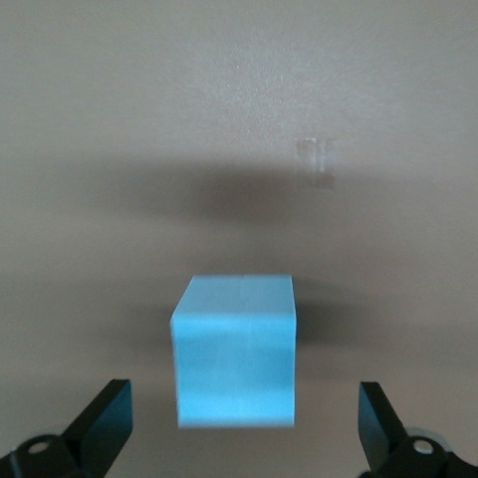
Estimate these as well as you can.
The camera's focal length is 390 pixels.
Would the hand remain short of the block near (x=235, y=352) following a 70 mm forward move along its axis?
Nope
